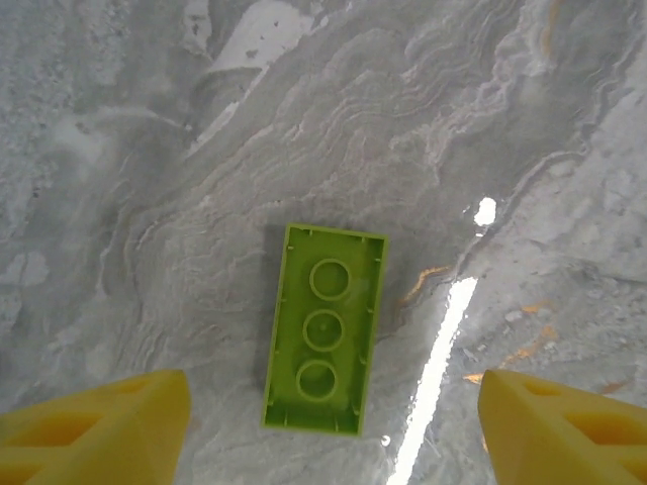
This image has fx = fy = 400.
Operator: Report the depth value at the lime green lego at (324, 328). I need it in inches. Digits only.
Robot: 4.9
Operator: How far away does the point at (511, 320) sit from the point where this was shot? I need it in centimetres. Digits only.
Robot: 13.9
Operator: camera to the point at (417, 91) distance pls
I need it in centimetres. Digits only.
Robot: 13.6
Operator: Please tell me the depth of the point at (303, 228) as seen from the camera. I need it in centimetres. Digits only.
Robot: 12.0
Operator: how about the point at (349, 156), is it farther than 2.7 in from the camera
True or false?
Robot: true
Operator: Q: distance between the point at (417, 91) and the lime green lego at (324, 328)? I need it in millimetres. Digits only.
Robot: 86
